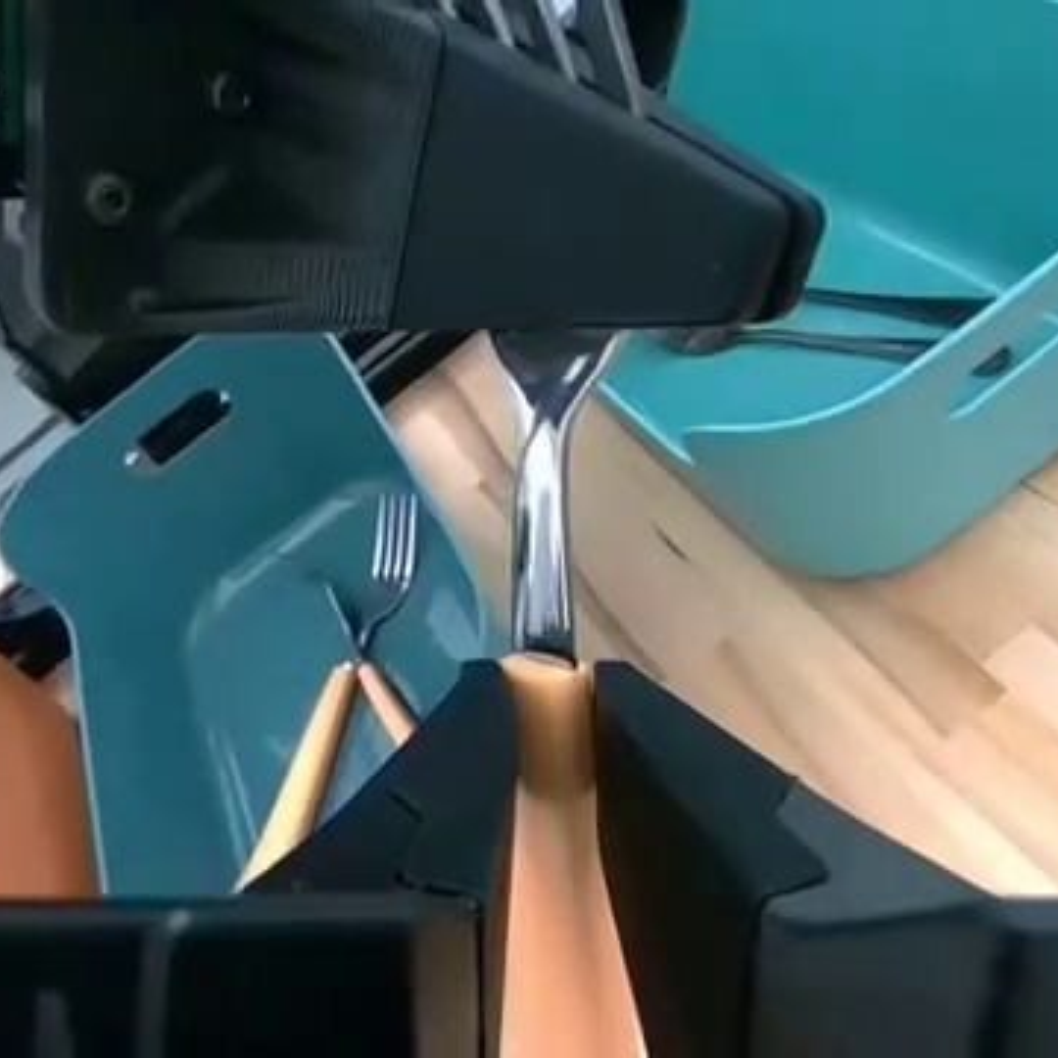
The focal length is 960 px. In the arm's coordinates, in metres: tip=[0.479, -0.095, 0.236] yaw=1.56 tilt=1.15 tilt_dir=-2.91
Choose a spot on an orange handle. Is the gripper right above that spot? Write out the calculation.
Orange handle: at (548, 771)
Going straight down, the gripper lands at: (562, 695)
Error right in the picture ≈ 0.000 m
Error up in the picture ≈ -0.011 m
Picture right, in the arm's axes = (cos(yaw), sin(yaw)) = (cos(1.56), sin(1.56)) = (0.011, 1.000)
Picture up, in the arm's axes = (-sin(yaw), cos(yaw)) = (-1.000, 0.011)
Move = error right × picture right + error up × picture up = 0.000 × (0.011, 1.000) + (-0.011) × (-1.000, 0.011) = (0.011, 0.000) m
Goal = tip + move = (0.479, -0.095) + (0.011, 0.000) = (0.490, -0.095) m
Distance to move = √(0.011² + 0.000²) = 0.011 m
Lined up (within 0.02 m)? 0.011 < 0.02, so yes
